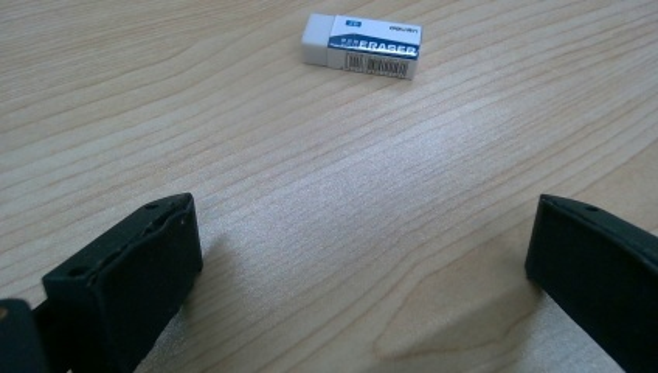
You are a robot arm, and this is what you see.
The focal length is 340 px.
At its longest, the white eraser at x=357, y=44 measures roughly 4.1 centimeters.
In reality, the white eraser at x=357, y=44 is 1.9 centimeters wide.
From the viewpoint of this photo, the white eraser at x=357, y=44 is 12.0 centimeters away.
